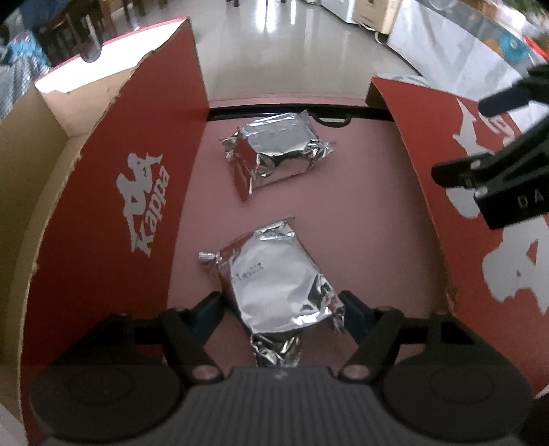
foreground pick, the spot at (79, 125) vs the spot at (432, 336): the spot at (432, 336)
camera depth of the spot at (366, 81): 75.4 centimeters
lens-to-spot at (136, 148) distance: 12.1 centimeters
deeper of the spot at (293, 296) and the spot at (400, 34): the spot at (400, 34)
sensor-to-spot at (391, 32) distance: 83.6 centimeters
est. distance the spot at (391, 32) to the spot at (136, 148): 131.0 centimeters
